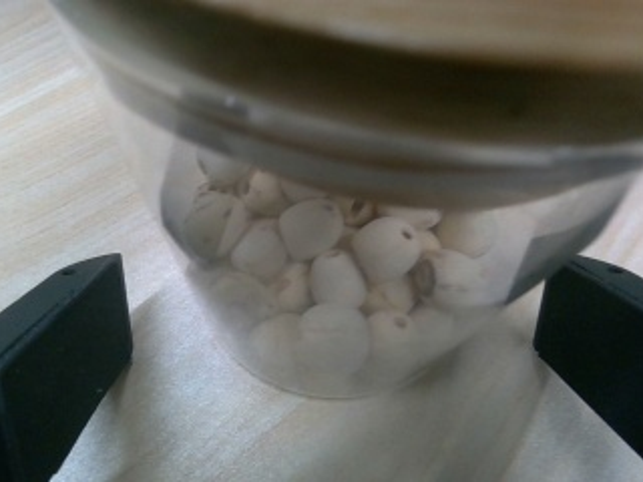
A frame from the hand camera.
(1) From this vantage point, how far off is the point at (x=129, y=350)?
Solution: 0.11 meters.
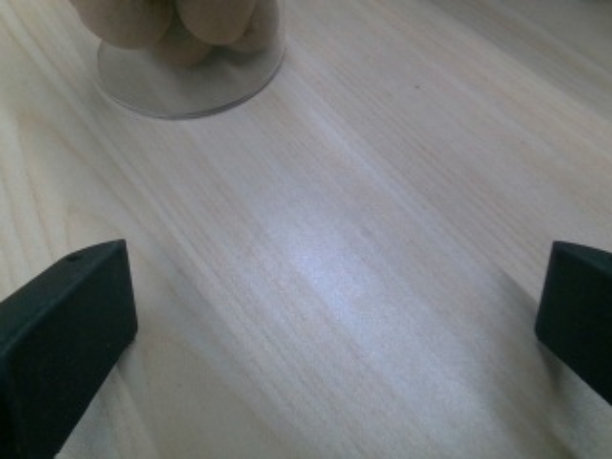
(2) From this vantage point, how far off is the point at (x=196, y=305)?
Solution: 0.13 meters.
